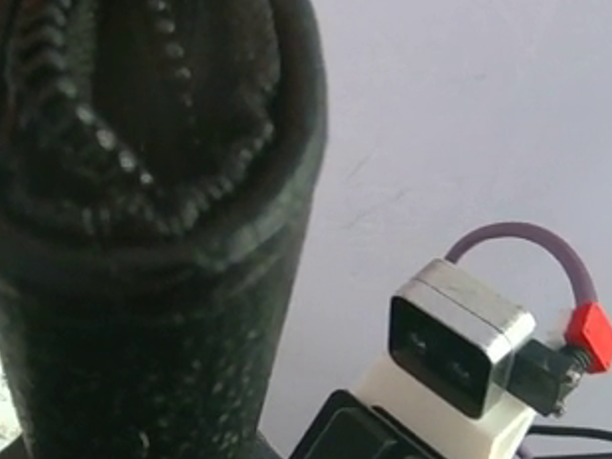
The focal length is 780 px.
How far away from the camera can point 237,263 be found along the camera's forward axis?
48 mm

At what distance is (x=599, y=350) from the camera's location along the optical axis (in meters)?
0.27

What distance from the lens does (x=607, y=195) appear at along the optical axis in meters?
0.72

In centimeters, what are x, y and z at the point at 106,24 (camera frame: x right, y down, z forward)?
(-1.4, -1.4, 5.5)

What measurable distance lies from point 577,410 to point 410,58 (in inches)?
14.22

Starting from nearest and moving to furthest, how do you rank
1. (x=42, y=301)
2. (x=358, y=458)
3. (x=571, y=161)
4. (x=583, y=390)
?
(x=42, y=301) < (x=358, y=458) < (x=571, y=161) < (x=583, y=390)

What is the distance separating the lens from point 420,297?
266 mm

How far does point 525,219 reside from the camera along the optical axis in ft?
2.41

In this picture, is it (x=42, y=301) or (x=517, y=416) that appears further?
(x=517, y=416)

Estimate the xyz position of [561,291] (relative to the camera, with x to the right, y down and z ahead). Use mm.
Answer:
(226, 57, 750)

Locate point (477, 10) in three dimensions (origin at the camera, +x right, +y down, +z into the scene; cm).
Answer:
(13.8, -17.9, 70.2)

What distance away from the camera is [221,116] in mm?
51

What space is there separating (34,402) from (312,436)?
0.24m

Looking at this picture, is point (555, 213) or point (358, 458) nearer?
point (358, 458)

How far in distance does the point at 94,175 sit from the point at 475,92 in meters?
0.70

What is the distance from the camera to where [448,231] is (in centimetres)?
75.3

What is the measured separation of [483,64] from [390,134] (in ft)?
0.31

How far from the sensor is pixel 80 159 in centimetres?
4.7

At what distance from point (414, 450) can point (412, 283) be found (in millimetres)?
57

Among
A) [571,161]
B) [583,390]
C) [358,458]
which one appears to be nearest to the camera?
[358,458]

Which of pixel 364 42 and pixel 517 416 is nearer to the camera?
pixel 517 416

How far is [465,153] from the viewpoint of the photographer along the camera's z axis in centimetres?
73.3
